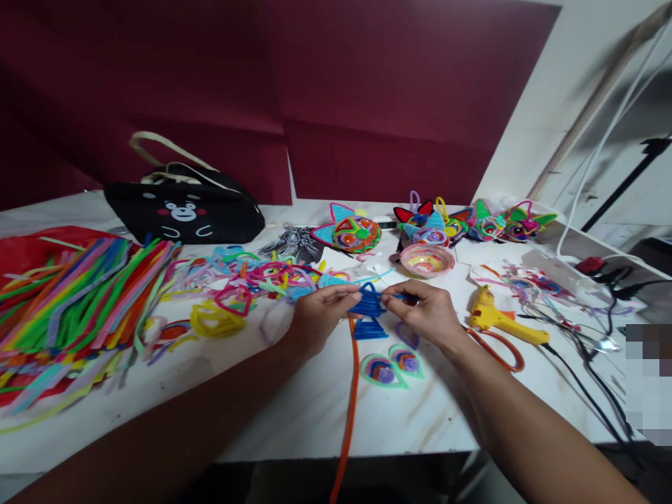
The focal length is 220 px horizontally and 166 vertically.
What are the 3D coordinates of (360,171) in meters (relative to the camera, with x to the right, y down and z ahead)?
(0.068, -0.284, 0.586)

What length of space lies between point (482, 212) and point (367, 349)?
20.71 inches

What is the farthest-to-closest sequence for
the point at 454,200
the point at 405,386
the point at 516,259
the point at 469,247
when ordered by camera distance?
the point at 454,200, the point at 469,247, the point at 516,259, the point at 405,386

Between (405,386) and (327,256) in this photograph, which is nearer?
(405,386)

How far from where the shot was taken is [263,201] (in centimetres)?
62.4

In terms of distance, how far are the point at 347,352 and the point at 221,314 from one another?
0.20 metres

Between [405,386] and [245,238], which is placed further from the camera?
[245,238]

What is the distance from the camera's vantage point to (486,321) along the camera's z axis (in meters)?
0.30

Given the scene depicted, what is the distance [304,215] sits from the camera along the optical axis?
674 millimetres

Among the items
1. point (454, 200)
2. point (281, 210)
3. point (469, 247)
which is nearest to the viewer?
point (469, 247)

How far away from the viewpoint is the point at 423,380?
253 millimetres

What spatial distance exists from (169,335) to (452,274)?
1.576 ft

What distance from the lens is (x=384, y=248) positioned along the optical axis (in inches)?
21.17

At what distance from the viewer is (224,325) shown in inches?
13.90

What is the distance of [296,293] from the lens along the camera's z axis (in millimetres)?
390

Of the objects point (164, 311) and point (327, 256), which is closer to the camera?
point (164, 311)

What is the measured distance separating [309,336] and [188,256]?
38.2 centimetres

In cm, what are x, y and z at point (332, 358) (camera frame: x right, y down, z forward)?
(-0.3, 18.9, 29.7)

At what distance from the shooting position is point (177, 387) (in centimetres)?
29.2

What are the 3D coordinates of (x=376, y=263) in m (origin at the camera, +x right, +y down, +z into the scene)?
(0.088, 0.031, 0.459)

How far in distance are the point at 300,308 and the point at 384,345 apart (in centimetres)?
14.1

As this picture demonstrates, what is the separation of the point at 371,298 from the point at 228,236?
16.71 inches

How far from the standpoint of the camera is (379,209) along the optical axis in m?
0.60
